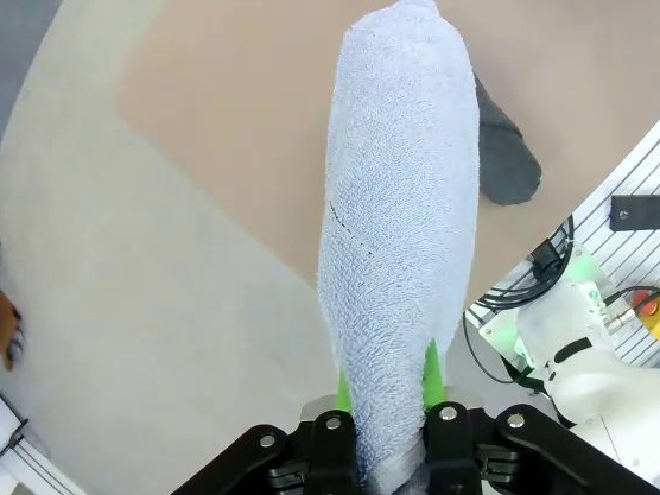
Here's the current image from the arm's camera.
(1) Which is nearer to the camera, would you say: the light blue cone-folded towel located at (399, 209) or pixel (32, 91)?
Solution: light blue cone-folded towel located at (399, 209)
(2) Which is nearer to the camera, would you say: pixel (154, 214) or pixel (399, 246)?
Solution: pixel (399, 246)
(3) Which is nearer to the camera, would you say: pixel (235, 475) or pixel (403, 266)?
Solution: pixel (235, 475)
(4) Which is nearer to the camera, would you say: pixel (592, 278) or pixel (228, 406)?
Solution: pixel (592, 278)
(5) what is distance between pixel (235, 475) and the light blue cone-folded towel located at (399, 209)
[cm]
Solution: 9.4
